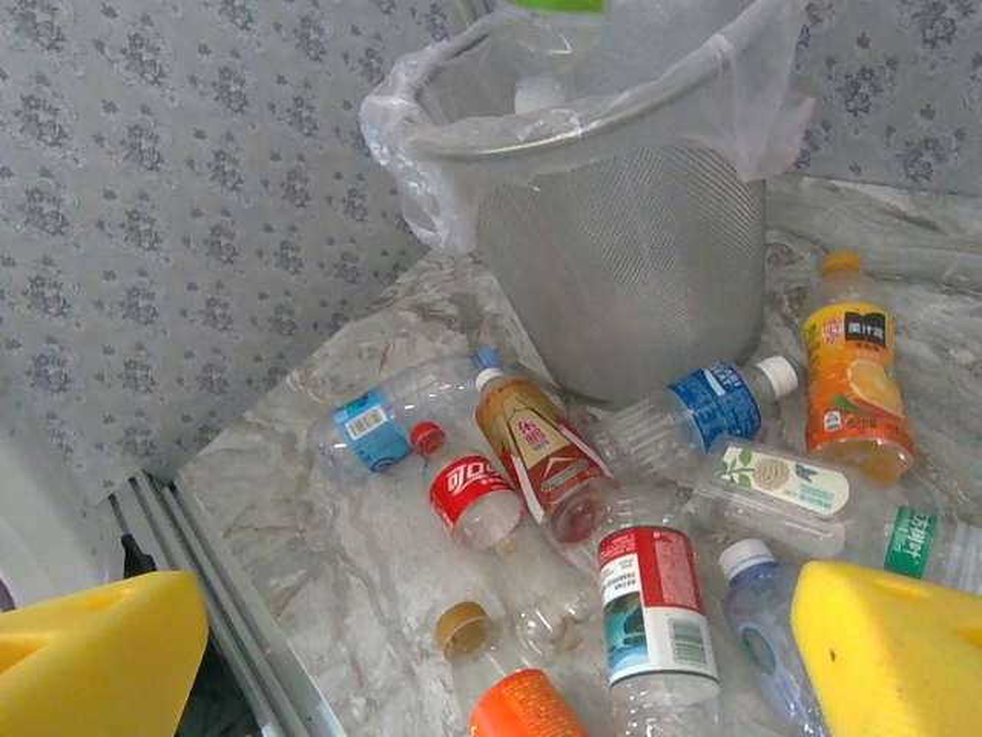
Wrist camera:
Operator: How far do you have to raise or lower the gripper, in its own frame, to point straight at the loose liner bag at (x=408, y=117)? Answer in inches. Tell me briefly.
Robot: It's 2.1in up in the gripper's frame.
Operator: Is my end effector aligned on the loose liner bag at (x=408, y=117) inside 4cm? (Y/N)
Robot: N
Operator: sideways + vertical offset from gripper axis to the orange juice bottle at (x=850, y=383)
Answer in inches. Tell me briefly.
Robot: Move 9.6in right and 4.3in down.
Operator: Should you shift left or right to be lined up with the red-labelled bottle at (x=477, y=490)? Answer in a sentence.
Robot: The side of the gripper that the red-labelled bottle at (x=477, y=490) is on is the left.
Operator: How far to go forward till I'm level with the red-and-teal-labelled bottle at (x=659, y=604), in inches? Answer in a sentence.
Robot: Depth-wise, along the approach, the red-and-teal-labelled bottle at (x=659, y=604) lies in front of the fingers by 7.5in.
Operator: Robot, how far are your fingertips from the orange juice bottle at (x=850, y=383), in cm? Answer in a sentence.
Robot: The distance from the fingertips to the orange juice bottle at (x=850, y=383) is 39.7cm.
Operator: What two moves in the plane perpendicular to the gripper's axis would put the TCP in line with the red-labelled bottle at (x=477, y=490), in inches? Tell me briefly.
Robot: Go 0.4in left and 8.2in down.
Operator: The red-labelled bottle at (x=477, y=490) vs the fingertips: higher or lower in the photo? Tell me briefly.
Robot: The red-labelled bottle at (x=477, y=490) is higher in the photo.
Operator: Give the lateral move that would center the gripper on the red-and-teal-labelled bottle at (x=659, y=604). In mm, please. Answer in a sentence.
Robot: Lining my fingers up with the red-and-teal-labelled bottle at (x=659, y=604) takes a sideways move of 98mm right.
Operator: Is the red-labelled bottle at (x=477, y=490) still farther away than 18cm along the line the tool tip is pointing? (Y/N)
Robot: Y
